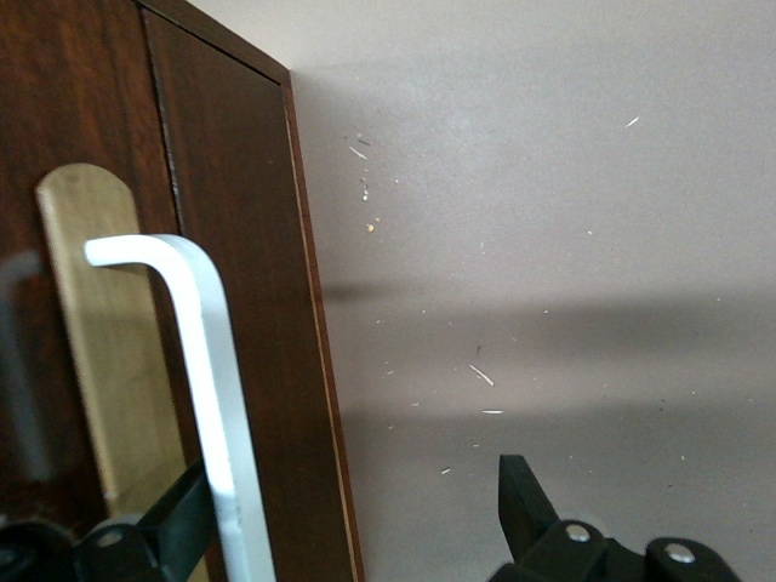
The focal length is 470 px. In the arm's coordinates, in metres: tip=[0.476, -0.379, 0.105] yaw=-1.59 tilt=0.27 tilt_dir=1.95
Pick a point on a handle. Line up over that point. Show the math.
Handle: at (200, 364)
Going straight down, the gripper lands at: (422, 365)
Error right in the image ~ -0.028 m
Error up in the image ~ 0.053 m
Image right, in the arm's axes = (cos(yaw), sin(yaw)) = (cos(-1.59), sin(-1.59)) = (-0.019, -1.000)
Image up, in the arm's axes = (-sin(yaw), cos(yaw)) = (1.000, -0.019)
Move = error right * image right + error up * image up = -0.028 * (-0.019, -1.000) + 0.053 * (1.000, -0.019) = (0.054, 0.027) m
New position = tip + move = (0.476, -0.379) + (0.054, 0.027) = (0.530, -0.352) m
Distance to move = sqrt(0.054**2 + 0.027**2) = 0.060 m
Lined up before the move (within 0.02 m)? 0.060 >= 0.02, so no
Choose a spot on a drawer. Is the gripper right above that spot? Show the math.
Drawer: at (235, 302)
Going straight down, the gripper lands at: (422, 365)
Error right in the image ~ -0.061 m
Error up in the image ~ 0.055 m
Image right, in the arm's axes = (cos(yaw), sin(yaw)) = (cos(-1.59), sin(-1.59)) = (-0.019, -1.000)
Image up, in the arm's axes = (-sin(yaw), cos(yaw)) = (1.000, -0.019)
Move = error right * image right + error up * image up = -0.061 * (-0.019, -1.000) + 0.055 * (1.000, -0.019) = (0.056, 0.060) m
New position = tip + move = (0.476, -0.379) + (0.056, 0.060) = (0.532, -0.319) m
Distance to move = sqrt(0.056**2 + 0.060**2) = 0.082 m
Lined up (within 0.02 m)? 0.082 >= 0.02, so no
